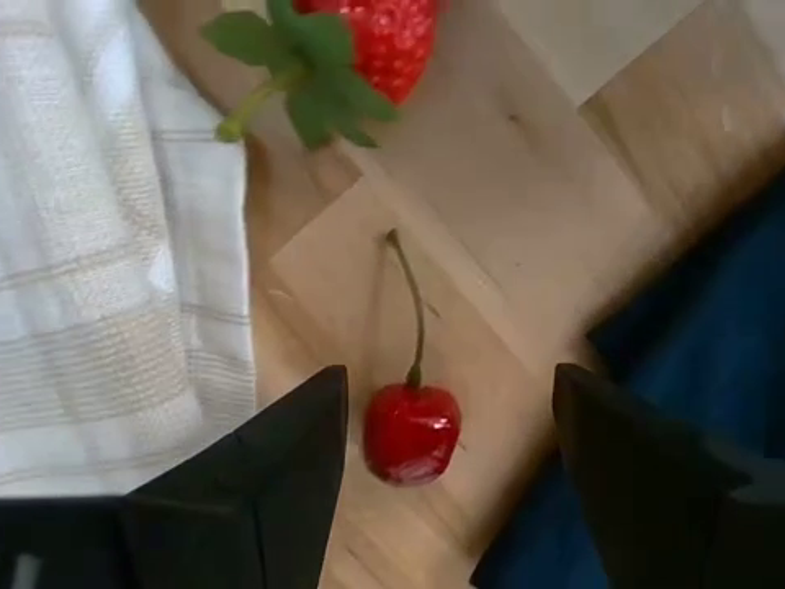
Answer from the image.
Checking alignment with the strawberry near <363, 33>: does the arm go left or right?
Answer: left
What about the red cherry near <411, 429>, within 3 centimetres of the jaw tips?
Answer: yes
